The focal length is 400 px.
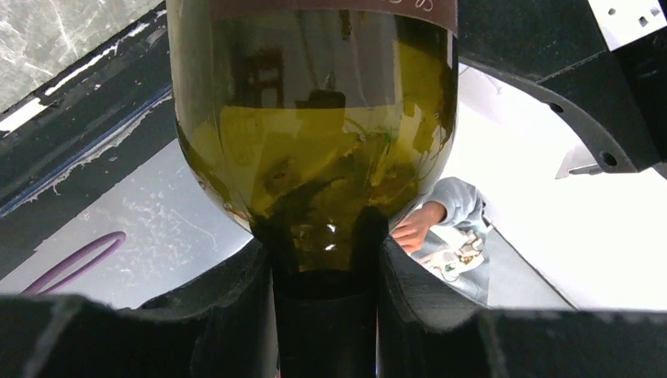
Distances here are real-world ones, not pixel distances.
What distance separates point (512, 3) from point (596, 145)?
70mm

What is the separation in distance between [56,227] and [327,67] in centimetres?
37.1

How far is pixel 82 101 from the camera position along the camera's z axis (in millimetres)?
278

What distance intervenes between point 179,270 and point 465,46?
572 millimetres

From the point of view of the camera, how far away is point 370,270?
105mm

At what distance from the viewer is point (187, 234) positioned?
1.767 ft

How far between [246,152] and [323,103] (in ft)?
0.060

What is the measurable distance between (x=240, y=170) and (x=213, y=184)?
1.0 cm

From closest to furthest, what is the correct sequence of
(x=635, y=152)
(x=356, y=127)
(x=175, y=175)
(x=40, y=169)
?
(x=356, y=127), (x=635, y=152), (x=40, y=169), (x=175, y=175)

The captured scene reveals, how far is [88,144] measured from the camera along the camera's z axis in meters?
0.307

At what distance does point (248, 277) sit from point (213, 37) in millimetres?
52

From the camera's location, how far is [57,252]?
0.380m

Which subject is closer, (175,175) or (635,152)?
(635,152)

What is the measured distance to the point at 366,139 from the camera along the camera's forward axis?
0.080 m

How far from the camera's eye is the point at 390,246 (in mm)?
114

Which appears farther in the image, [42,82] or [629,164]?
[42,82]

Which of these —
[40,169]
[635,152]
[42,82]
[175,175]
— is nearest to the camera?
[635,152]

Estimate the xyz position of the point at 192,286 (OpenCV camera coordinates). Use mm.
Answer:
(-30, 21, 87)

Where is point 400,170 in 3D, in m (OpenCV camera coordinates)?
(0.014, -0.004, 0.084)

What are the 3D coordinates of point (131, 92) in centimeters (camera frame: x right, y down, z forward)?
(-15.1, -7.2, 29.9)

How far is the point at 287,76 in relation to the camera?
0.075 metres

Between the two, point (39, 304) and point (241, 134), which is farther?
point (241, 134)

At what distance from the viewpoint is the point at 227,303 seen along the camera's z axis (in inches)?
2.92
